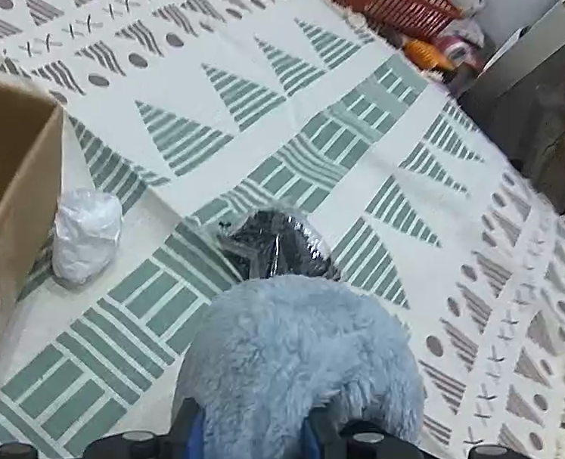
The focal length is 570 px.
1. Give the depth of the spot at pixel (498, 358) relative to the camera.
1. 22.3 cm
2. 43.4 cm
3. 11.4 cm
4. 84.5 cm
2
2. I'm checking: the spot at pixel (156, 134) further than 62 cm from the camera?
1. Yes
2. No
2
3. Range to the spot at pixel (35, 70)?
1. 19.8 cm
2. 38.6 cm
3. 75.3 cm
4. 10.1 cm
2
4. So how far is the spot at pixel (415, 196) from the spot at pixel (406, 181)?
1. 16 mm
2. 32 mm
1
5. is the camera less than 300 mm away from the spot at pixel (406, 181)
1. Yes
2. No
2
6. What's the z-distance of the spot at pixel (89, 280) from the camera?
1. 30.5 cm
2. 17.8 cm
1
